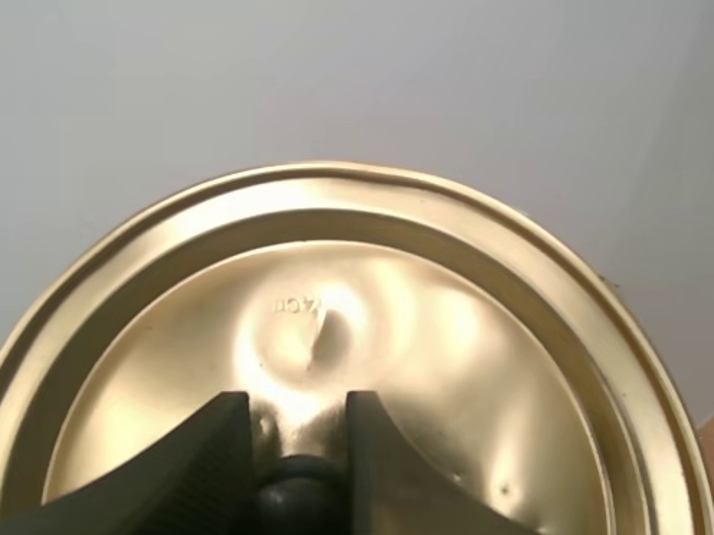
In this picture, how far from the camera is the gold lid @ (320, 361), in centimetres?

13.6 centimetres

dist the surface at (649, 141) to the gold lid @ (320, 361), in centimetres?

42.4 centimetres

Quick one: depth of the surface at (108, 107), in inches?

13.6 inches

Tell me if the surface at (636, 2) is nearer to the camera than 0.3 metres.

no

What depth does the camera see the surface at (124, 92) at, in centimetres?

34.4 centimetres

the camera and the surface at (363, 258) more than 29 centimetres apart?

no

